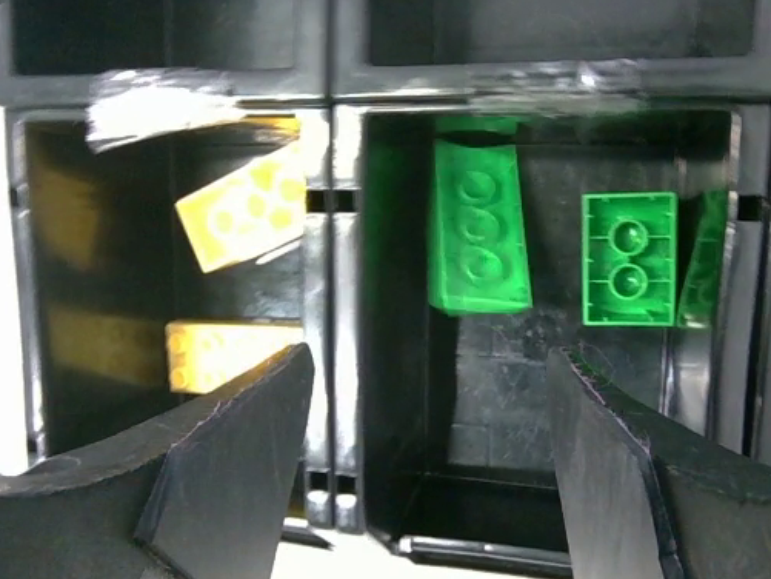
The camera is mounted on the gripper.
In order to be centred horizontally, the green lego at pixel (628, 228) would have to be shifted to the left.
The sideways direction that takes the gripper toward the small green brick at pixel (700, 290) is right.
